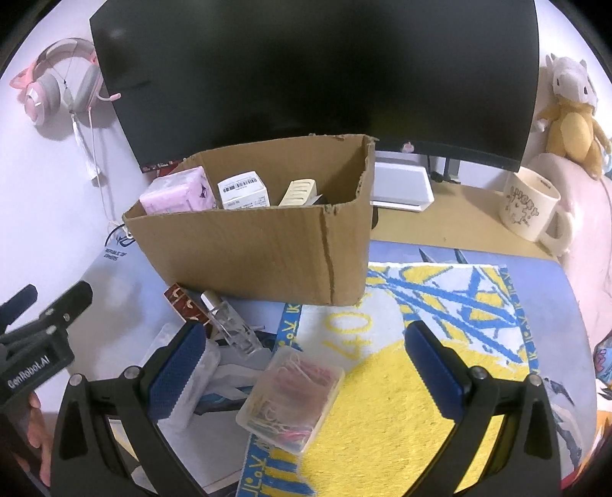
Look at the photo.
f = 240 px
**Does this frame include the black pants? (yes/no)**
No.

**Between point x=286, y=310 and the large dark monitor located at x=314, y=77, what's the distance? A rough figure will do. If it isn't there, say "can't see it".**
24 centimeters.

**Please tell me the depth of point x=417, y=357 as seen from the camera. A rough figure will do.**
9 centimeters.

